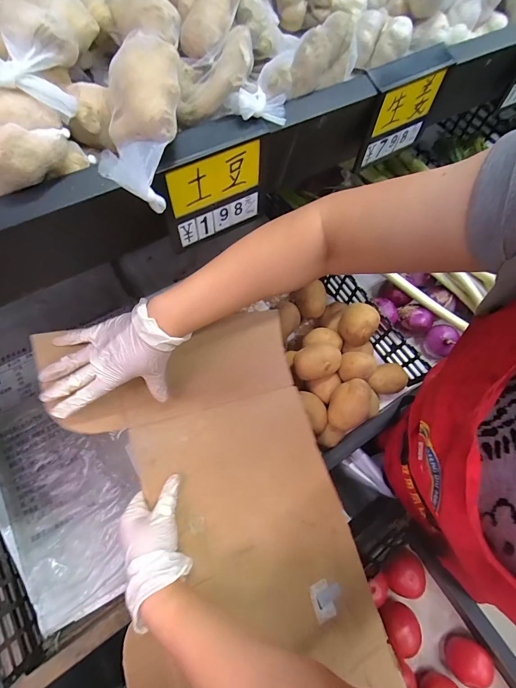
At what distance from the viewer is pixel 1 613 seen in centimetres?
46.0

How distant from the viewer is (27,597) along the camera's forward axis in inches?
20.24

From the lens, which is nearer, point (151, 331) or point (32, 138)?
point (32, 138)

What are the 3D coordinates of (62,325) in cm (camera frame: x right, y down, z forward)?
(-42.4, -4.1, 69.5)

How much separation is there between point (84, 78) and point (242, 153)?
190 mm

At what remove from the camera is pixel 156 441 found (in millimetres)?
431

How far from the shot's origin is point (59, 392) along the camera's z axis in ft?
1.250

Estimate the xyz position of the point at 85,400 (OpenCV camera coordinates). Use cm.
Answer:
(-20.3, 6.6, 37.8)

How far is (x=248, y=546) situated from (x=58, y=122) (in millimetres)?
492

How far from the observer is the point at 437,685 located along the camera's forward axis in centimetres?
49.3

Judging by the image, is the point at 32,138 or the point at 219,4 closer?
the point at 32,138

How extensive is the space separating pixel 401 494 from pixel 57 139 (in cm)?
64.4

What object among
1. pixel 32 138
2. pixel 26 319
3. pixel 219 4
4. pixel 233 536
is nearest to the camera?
pixel 32 138

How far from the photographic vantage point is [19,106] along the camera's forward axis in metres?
0.237

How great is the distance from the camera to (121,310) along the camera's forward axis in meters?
0.722

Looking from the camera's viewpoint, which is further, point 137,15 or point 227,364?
point 227,364

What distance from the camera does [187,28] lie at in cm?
28.9

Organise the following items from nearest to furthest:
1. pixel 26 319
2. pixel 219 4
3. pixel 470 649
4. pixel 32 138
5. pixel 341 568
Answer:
1. pixel 32 138
2. pixel 219 4
3. pixel 341 568
4. pixel 470 649
5. pixel 26 319

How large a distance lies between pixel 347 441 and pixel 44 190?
57.1 cm

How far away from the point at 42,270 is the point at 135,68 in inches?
7.75

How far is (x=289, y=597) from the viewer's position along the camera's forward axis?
0.421 metres

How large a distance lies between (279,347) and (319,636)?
40.2 cm

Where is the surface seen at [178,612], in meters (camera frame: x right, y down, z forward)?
(-0.075, 0.252, 0.301)
